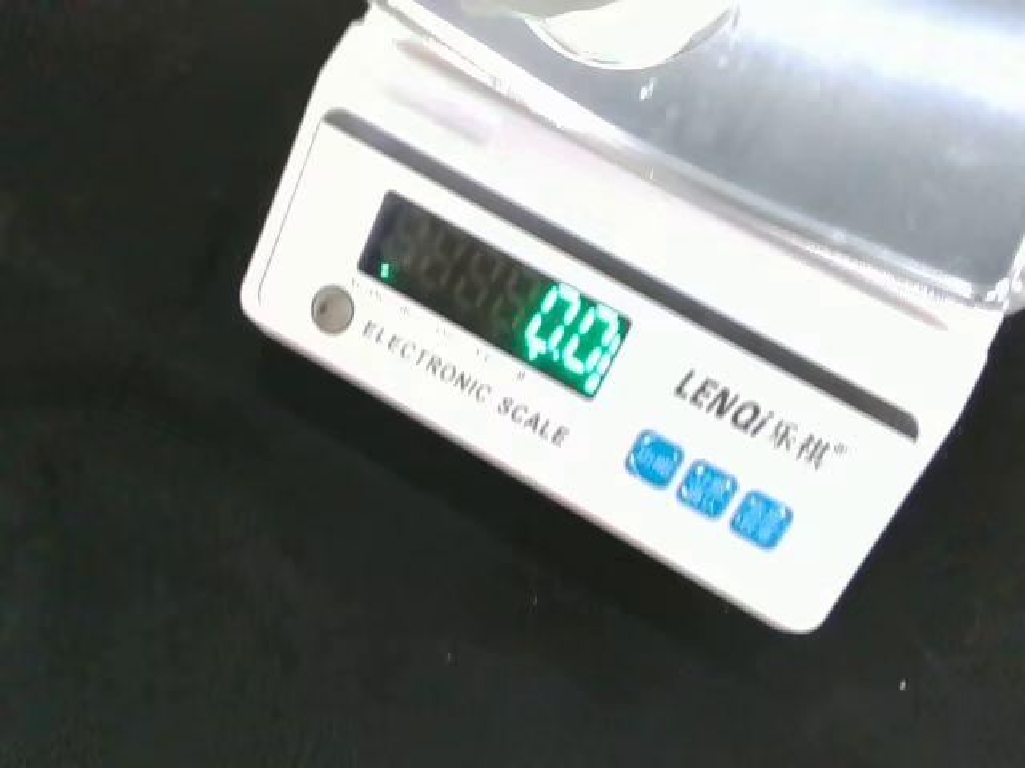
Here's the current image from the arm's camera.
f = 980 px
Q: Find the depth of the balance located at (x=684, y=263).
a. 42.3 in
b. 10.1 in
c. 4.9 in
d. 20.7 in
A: b. 10.1 in
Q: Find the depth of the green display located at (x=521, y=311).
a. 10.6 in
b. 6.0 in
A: a. 10.6 in
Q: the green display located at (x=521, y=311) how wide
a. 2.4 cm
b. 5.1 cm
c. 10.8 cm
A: a. 2.4 cm
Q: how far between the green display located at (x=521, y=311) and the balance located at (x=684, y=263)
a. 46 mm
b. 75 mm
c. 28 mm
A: a. 46 mm
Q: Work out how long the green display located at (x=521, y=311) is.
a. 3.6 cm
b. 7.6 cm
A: b. 7.6 cm
